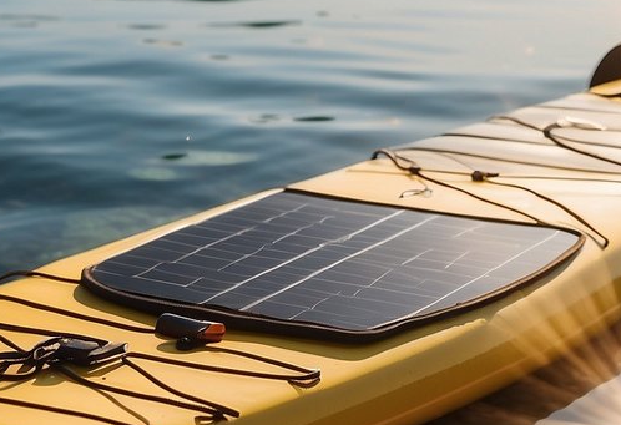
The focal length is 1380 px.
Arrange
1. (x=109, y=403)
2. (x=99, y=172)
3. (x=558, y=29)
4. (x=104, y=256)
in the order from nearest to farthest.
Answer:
(x=109, y=403), (x=104, y=256), (x=99, y=172), (x=558, y=29)

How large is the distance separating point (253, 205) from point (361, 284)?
45.9 inches

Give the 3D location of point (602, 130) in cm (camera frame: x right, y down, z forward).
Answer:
(179, -50, 842)

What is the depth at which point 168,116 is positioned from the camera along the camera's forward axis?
10.8 metres

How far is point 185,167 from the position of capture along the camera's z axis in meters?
9.53

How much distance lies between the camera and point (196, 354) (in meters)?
5.16

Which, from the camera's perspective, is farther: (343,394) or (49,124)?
(49,124)

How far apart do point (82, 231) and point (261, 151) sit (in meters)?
1.97

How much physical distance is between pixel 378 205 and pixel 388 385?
1712mm

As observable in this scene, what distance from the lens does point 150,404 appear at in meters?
4.80

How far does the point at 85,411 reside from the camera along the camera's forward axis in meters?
4.70

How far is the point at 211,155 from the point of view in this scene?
9.81 m

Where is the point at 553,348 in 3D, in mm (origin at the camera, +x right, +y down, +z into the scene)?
(1093, 611, 6236)

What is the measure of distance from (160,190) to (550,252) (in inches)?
136

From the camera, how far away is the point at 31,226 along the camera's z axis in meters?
8.33

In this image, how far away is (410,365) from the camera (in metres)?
5.42

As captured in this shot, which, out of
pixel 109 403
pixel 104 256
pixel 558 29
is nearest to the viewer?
pixel 109 403

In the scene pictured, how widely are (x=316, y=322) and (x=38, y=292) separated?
118cm

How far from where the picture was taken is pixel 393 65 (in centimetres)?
1250

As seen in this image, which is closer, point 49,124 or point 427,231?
point 427,231

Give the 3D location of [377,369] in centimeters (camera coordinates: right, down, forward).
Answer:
(25, 60, 529)

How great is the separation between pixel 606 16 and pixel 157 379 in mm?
11137
